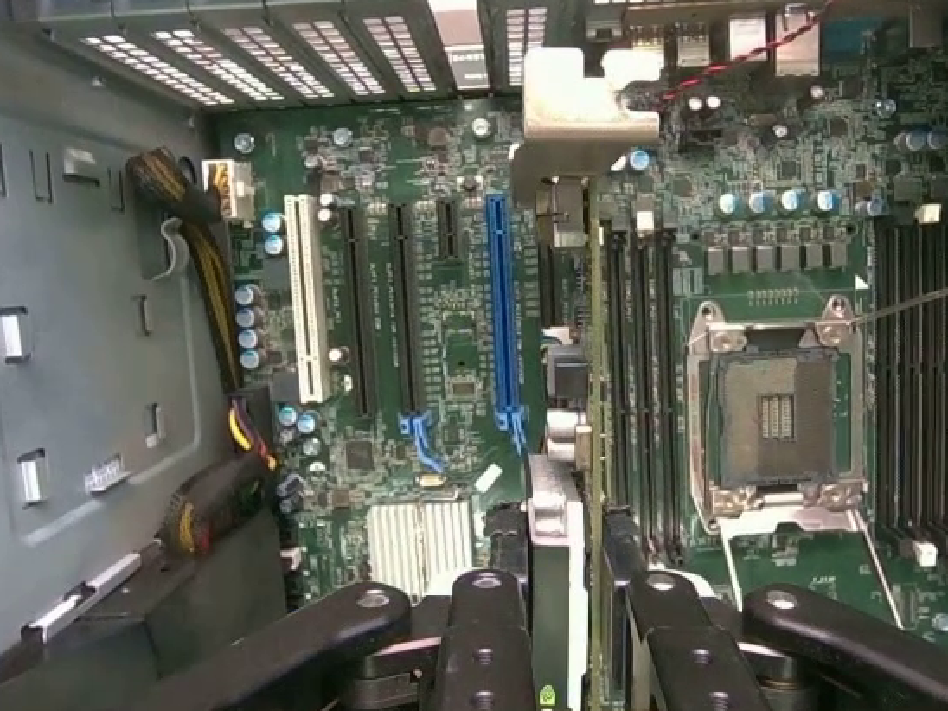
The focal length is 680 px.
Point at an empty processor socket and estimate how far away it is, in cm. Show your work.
Position in the image: (775, 414)
Opposite edges: (772, 322), (777, 526)
Apparent size = √((777 − 772)² + (526 − 322)²) = 204 px
True size ≈ 8.7 cm
Depth = focal length × true size / apparent size = 680 × 8.7 / 204 = 29.0 cm
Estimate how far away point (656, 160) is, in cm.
28.6
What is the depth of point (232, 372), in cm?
28.8
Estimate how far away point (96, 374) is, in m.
0.208
